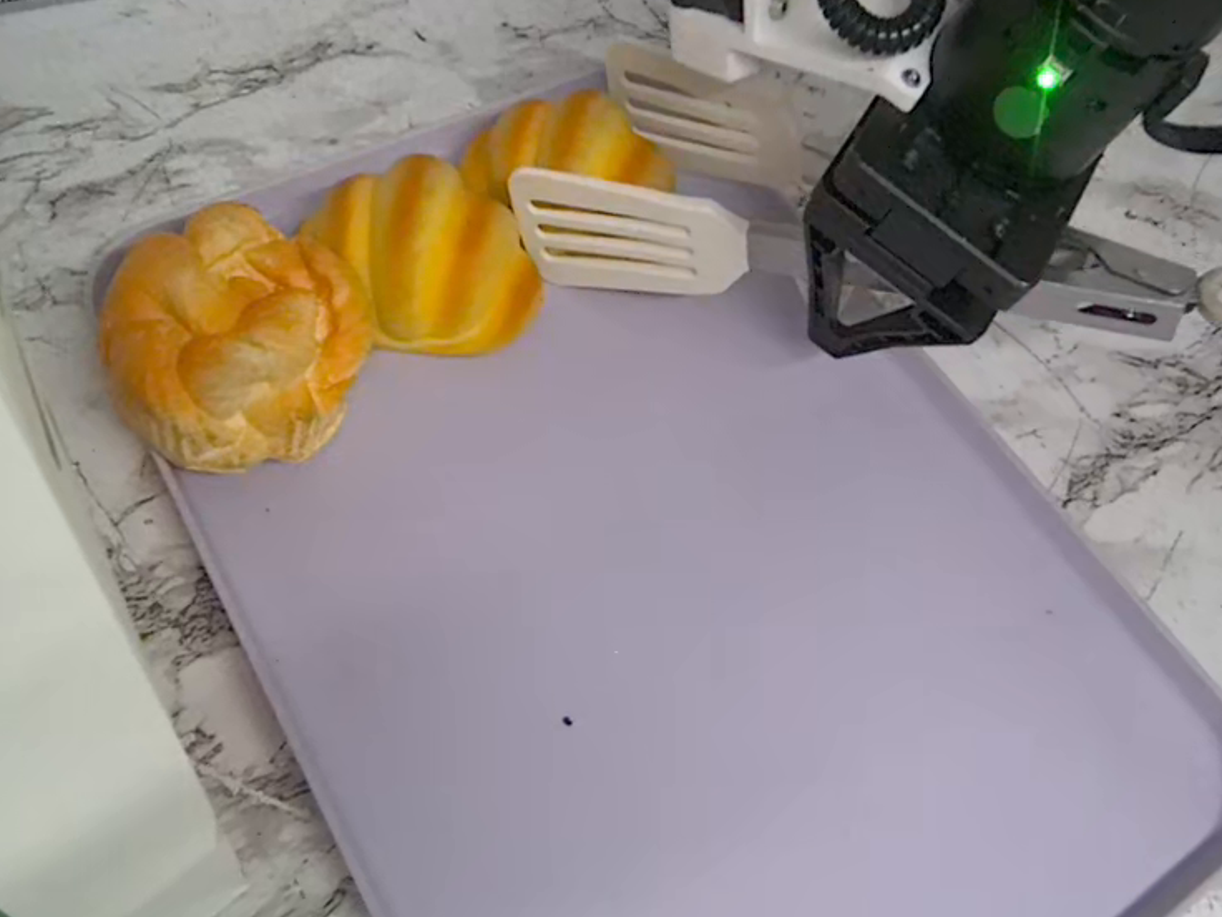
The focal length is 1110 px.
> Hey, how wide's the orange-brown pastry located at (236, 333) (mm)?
82
